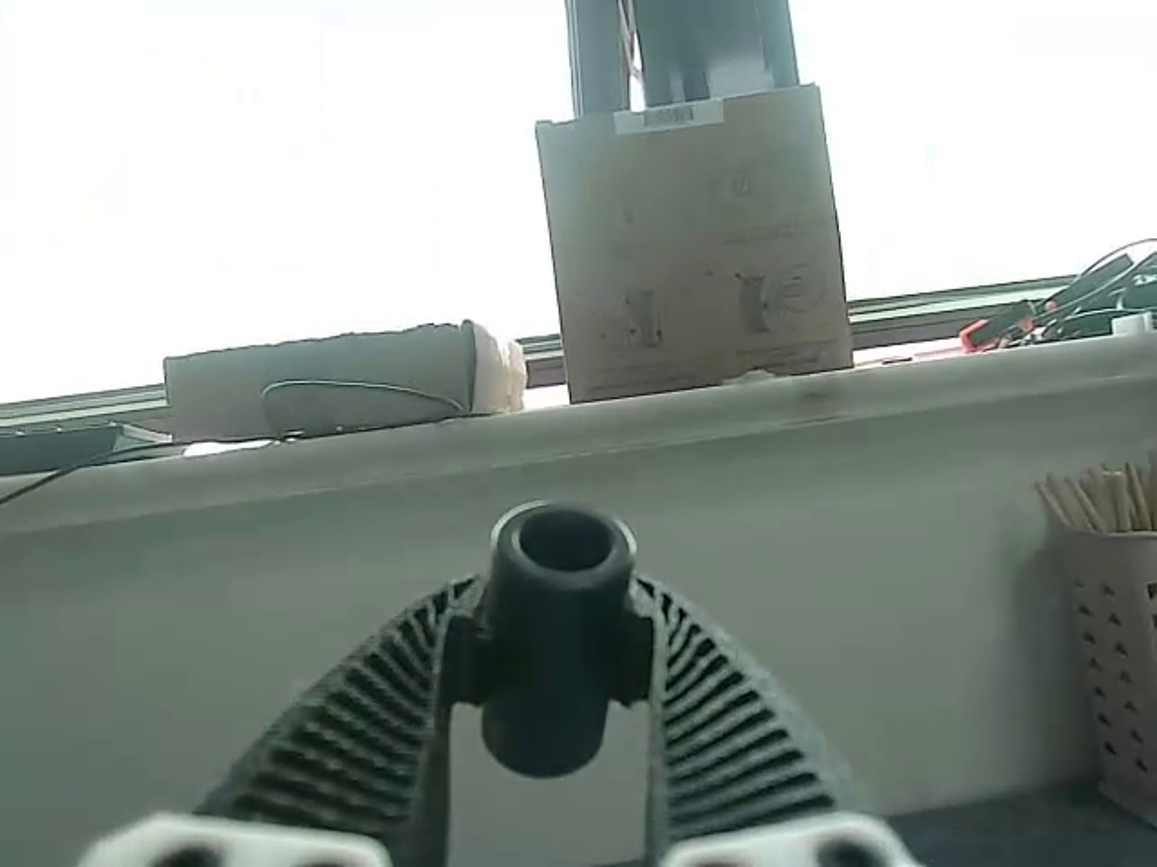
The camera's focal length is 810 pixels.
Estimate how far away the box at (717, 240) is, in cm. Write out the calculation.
Actual size: about 18.2 cm
Edge pixels: (554, 262), (835, 225)
Size in pixels = sqrt((835 - 554)^2 + (262 - 225)^2) = 283 px
Distance = focal length * actual size / size in pixels = 810 * 18.2 / 283 = 52.1 cm
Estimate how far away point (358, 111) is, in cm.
76.8
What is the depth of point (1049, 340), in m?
0.50
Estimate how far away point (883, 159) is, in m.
0.79
